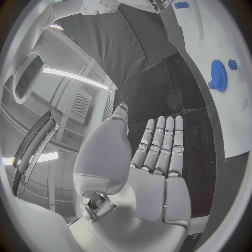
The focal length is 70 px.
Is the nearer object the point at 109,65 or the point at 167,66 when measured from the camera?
the point at 167,66

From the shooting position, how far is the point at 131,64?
1.025 metres

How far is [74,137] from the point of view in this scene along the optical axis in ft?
5.638

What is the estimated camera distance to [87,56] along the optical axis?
6.317ft

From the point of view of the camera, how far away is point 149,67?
37.36 inches

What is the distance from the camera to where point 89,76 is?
2.142 m

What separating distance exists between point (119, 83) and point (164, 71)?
0.907 m

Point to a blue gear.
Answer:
[217, 75]

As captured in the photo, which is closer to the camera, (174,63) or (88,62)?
(174,63)

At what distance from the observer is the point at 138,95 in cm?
95.3

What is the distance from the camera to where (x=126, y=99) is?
43.37 inches

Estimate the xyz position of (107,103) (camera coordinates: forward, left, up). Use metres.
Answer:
(1.579, 0.448, 0.417)

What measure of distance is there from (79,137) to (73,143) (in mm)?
221

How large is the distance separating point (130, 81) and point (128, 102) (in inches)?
14.61

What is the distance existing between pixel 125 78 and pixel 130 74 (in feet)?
0.416

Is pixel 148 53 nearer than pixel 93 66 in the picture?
Yes

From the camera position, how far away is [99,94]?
90.92 inches

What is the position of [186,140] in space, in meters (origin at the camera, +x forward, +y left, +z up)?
(0.491, -0.510, -0.093)
